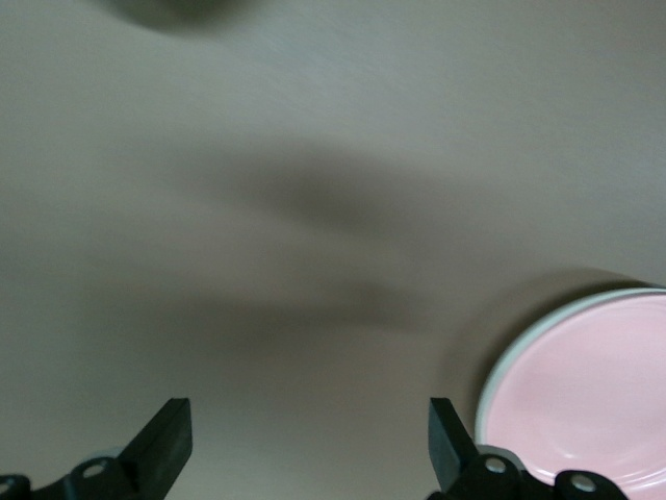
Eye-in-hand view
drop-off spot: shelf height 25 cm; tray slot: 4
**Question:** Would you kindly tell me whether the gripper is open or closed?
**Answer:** The gripper is open, with a wide gap between its two fingers.

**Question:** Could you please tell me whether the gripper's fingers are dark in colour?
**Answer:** Yes, they are.

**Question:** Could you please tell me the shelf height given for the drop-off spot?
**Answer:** The shelf height given for the drop-off spot is 25 cm.

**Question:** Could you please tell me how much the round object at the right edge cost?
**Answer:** I'm sorry, but the photo doesn't show what it cost, so I can't tell.

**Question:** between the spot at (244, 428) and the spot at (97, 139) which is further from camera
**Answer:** The spot at (244, 428).

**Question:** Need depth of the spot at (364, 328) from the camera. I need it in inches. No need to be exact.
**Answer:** ~11 in.

